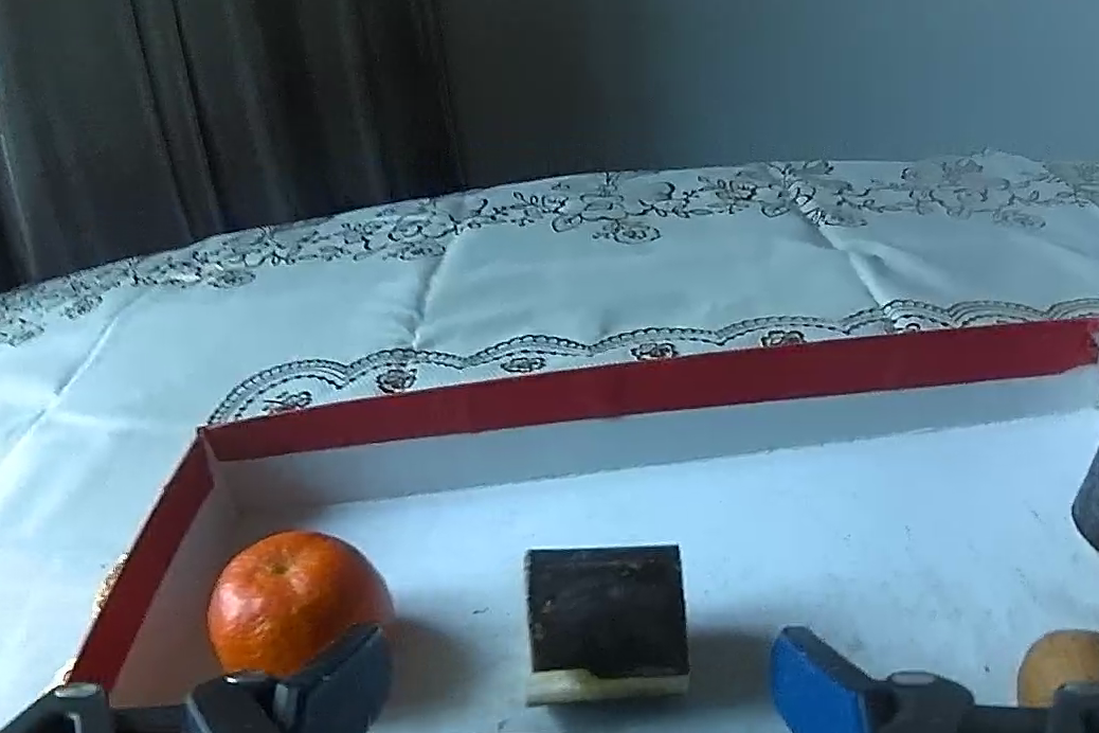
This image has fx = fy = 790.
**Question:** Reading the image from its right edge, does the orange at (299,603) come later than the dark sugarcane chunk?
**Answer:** Yes.

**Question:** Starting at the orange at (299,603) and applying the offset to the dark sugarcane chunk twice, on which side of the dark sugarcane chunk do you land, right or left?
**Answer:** Right.

